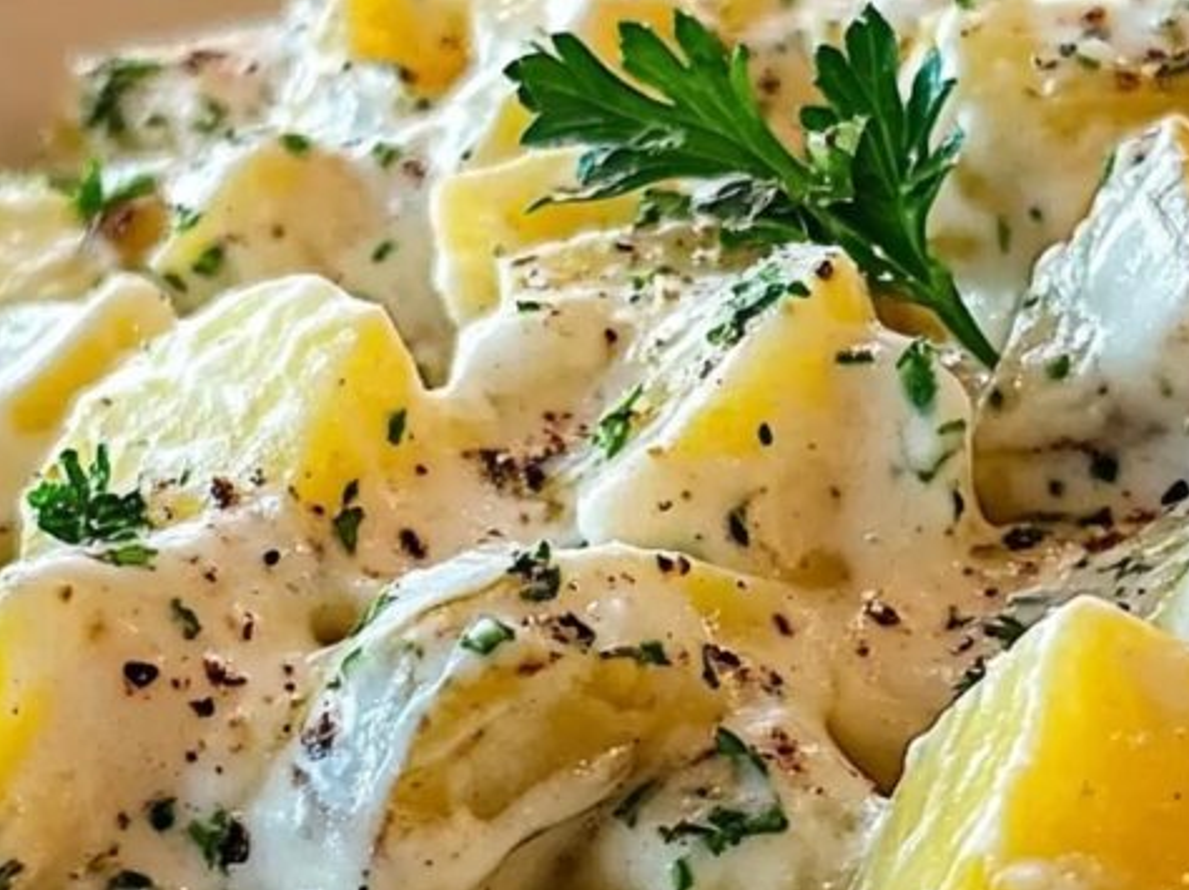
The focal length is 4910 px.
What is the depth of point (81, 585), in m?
0.29
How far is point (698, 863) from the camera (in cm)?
28.3
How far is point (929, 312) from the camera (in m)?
0.33
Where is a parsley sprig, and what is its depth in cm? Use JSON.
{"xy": [751, 159], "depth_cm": 32.5}
